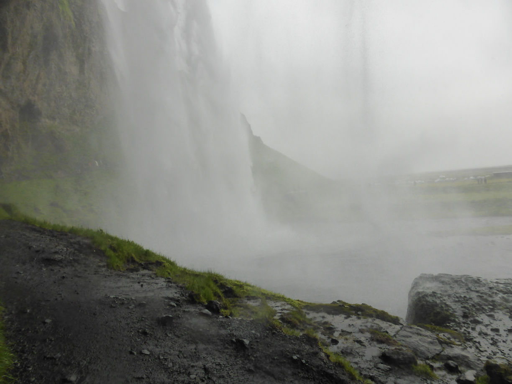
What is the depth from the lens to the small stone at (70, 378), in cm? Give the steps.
Edges: (62, 378), (77, 378)
Real span across the view ~ 30.3 cm
Span in the image = 77 - 62 = 15 px
Focal length ~ 270 px
Distance = focal length * real span / span in the image = 270 * 30.3 / 15 = 545.4 cm
